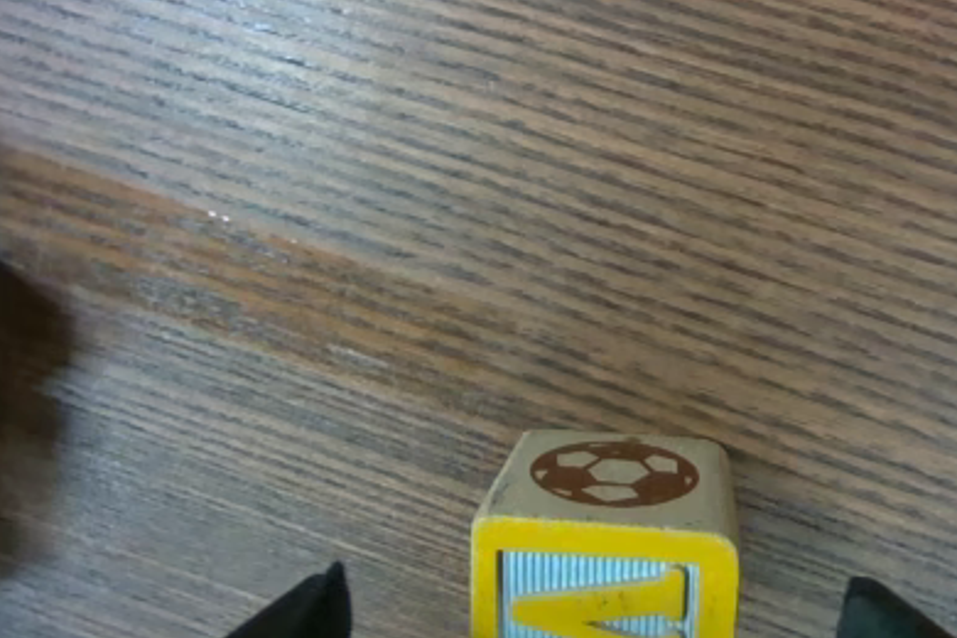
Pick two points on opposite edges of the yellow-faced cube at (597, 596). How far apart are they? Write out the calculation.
Actual size ≈ 2.8 cm
Opposite edges: (471, 590), (734, 604)
Apparent size = sqrt((734 - 471)^2 + (604 - 590)^2) = 263 px
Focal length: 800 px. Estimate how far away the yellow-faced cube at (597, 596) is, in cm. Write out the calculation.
Distance from the camera = focal length * actual size / apparent size = 800 * 2.8 / 263 = 8.5 cm
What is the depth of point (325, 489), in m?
0.123
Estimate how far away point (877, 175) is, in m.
0.105
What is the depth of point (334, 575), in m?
0.092
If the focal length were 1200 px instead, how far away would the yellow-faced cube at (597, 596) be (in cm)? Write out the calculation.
Distance from the camera = focal length * actual size / apparent size = 1200 * 2.8 / 263 = 12.8 cm
